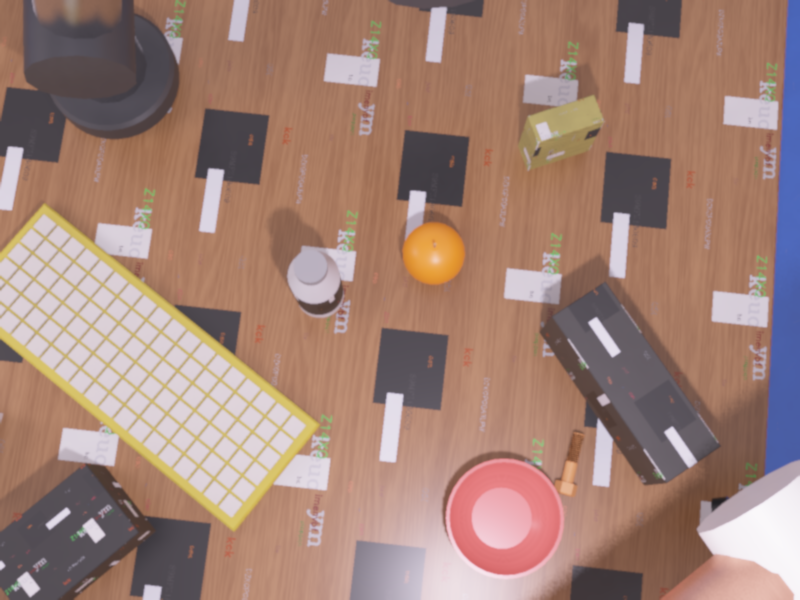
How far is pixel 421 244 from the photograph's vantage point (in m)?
1.05

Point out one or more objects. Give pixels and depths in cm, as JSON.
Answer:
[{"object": "keyboard", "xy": [146, 369], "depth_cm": 106.5}, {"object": "bolt", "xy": [570, 467], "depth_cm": 104.7}]

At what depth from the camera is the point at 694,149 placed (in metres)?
1.12

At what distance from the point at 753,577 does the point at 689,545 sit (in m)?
0.34

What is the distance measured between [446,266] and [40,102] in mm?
460

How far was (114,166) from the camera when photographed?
3.672 feet

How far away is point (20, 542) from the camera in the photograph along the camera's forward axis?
979 millimetres

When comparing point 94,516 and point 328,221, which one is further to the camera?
point 328,221

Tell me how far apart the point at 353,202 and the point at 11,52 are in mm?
395

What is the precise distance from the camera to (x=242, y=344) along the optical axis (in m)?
1.08

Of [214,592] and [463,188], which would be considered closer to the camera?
[214,592]

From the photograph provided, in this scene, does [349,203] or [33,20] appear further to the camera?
[349,203]

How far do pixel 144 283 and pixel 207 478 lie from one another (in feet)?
0.67

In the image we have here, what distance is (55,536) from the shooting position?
98.0 centimetres

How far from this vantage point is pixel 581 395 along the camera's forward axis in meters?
1.07

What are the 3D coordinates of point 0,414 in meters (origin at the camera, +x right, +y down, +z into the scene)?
(-0.390, 0.112, 1.063)

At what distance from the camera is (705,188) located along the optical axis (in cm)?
111.6

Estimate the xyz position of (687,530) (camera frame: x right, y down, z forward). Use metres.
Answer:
(0.277, 0.222, 1.051)
